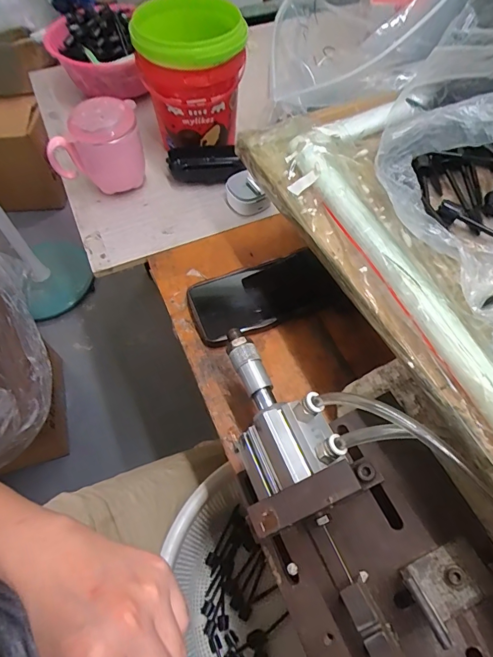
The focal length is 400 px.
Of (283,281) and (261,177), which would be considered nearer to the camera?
(261,177)

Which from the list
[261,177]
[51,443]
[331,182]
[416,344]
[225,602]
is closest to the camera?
[416,344]

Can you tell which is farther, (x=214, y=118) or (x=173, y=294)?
(x=214, y=118)

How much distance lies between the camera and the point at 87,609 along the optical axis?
0.709 feet

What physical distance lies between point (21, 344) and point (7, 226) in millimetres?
539

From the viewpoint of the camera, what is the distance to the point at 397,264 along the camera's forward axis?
0.268 metres

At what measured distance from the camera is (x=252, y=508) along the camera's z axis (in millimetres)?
250

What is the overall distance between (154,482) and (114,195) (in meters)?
0.389

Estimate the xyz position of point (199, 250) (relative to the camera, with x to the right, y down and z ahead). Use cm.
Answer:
(-5.7, -9.6, 48.5)

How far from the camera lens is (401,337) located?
25.7 cm

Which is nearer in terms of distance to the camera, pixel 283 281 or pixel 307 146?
pixel 307 146

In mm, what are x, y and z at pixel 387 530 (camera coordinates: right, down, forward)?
(101, 146, 285)

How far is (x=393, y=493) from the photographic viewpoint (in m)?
0.291

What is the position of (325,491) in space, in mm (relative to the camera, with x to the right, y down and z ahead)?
(48, 99, 240)

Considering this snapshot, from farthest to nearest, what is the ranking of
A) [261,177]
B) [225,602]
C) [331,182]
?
[225,602] → [261,177] → [331,182]

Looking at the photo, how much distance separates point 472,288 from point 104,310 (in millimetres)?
1199

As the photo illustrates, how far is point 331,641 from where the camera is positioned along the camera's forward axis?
269mm

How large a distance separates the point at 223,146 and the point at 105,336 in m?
0.869

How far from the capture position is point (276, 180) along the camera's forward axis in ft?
1.124

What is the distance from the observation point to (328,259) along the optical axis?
0.982 feet

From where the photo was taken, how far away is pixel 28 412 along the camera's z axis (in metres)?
0.821

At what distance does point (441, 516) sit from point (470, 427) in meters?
0.094

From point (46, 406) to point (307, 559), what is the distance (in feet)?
2.436
